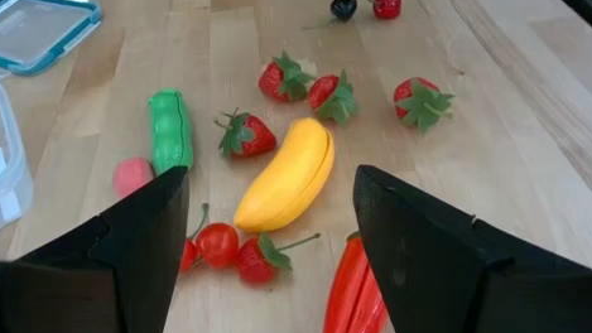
[request] Would you need to subtract from the green pea pod's x-coordinate to reach the centre's x?
[reply] no
[request] If the green pea pod is pushed straight away from the red chili pepper at [355, 308], which way does the green pea pod slide in the image, left or right?
[reply] left
[request] If you sort the yellow banana and the strawberry at [423, 104] by x ascending, which is at index 0, the strawberry at [423, 104] or the yellow banana?
[reply] the yellow banana
[request] If the image is given a quarter turn clockwise, would the strawberry at [423, 104] end up below or above the yellow banana?
[reply] below
